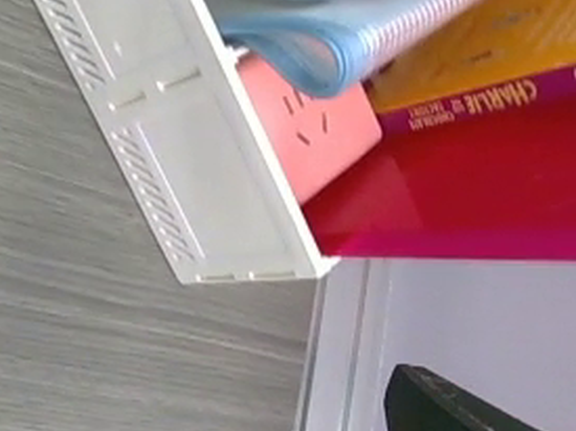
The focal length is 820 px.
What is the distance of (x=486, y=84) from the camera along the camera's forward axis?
316 mm

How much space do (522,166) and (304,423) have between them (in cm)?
18.5

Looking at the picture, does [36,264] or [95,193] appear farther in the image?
[95,193]

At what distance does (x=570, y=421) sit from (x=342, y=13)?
0.243 m

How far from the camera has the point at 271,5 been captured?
29.1cm

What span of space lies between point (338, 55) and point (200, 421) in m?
0.186

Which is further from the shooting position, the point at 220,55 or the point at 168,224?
the point at 168,224

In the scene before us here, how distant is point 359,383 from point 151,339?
0.490 ft

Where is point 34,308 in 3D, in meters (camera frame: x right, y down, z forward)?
(-0.100, 0.037, 0.312)

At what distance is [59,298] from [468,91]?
0.175 m

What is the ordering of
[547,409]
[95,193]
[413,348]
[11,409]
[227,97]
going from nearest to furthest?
[227,97] < [11,409] < [95,193] < [547,409] < [413,348]

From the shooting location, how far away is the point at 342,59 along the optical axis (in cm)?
24.7

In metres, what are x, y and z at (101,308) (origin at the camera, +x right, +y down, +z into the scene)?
(-0.077, 0.038, 0.331)

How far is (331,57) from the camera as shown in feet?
0.817

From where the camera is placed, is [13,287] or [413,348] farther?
[413,348]

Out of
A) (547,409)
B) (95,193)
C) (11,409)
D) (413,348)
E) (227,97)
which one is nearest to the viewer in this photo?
(227,97)

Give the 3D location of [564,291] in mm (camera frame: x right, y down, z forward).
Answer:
(134, 39, 427)

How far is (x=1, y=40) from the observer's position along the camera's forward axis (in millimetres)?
313

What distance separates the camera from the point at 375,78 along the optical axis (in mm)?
379

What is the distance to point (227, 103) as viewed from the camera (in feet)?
0.916

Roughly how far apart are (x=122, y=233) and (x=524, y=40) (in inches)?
6.77

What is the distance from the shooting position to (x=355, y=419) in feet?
1.475

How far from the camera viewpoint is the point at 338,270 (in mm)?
444
